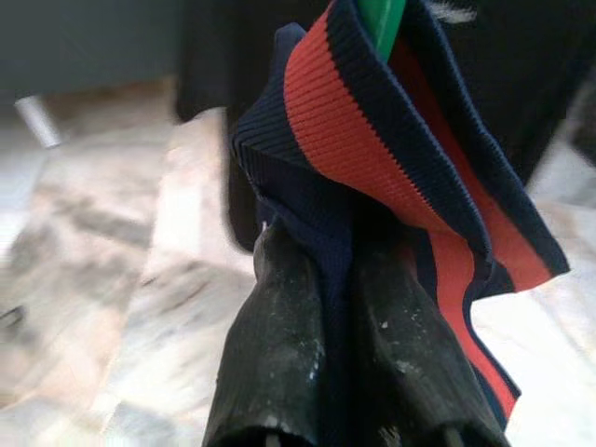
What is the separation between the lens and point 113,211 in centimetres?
87.3

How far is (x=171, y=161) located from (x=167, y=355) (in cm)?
49.4

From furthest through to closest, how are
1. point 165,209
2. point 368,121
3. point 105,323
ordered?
point 165,209 → point 105,323 → point 368,121

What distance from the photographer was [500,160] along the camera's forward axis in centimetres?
7.0

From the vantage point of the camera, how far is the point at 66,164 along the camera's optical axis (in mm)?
938

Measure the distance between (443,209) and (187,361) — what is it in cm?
72.5

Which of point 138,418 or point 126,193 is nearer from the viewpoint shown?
point 138,418

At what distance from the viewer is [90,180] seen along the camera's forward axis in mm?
917

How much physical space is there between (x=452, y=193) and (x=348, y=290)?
0.080 feet

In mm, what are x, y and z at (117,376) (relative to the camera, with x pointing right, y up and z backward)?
(-330, -274, -679)

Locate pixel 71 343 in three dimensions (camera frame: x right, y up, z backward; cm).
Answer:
(-43.5, -22.2, -71.0)

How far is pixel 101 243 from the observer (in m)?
0.828

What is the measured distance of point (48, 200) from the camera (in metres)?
0.879

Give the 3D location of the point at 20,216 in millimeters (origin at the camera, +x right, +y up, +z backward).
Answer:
(-642, 25, -853)

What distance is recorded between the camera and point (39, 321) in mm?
732

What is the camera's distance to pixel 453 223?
6.8 centimetres

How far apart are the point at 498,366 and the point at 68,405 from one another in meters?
0.754

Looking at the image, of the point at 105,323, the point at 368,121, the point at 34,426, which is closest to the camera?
the point at 368,121

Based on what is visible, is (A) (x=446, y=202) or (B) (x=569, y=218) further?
(B) (x=569, y=218)

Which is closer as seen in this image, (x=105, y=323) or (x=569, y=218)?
(x=105, y=323)

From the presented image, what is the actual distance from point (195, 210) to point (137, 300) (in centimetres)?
24.2

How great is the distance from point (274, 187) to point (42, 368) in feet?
2.670

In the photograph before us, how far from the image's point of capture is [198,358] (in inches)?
27.79
